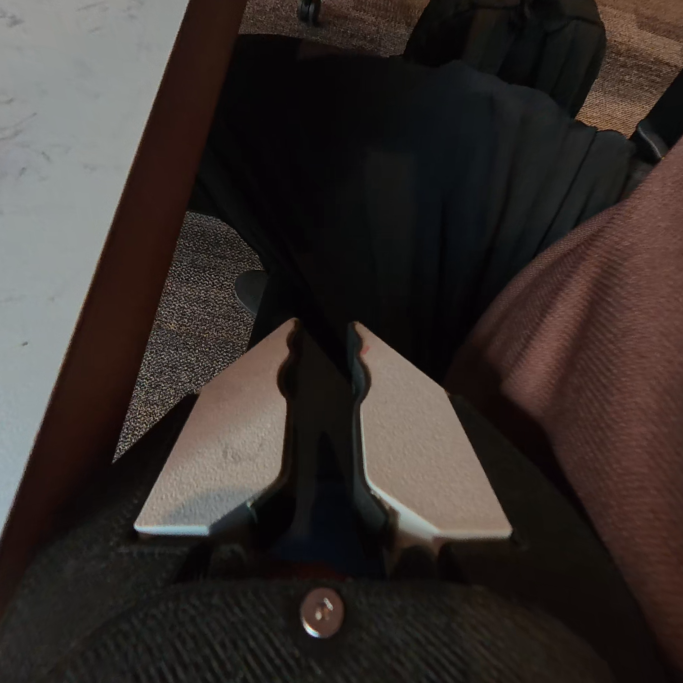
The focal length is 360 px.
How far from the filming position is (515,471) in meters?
0.07

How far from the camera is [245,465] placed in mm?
74

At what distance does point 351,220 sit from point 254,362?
10.9 cm

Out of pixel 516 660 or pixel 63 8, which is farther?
pixel 63 8

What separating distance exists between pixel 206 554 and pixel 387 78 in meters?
0.22

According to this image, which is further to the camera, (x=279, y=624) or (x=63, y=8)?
(x=63, y=8)

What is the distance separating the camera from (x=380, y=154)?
0.616ft

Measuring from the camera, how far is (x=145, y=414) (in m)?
0.67

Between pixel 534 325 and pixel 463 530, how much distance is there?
3.58 inches

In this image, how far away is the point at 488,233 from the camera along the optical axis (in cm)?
19.8

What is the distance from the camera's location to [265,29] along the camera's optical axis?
3.206 ft

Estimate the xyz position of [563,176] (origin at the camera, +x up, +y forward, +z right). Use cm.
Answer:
(9.1, 21.3, 12.3)

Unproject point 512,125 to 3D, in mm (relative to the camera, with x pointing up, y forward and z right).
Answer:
(118, 211, 93)

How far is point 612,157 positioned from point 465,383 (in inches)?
6.43

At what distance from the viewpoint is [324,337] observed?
19.4 cm

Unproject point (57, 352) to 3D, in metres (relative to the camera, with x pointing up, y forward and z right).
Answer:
(-0.002, 0.063, -0.051)

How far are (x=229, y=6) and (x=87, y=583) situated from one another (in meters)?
0.15

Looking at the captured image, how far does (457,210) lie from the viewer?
0.20 m

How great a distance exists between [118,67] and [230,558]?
0.345ft

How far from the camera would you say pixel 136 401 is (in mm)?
676
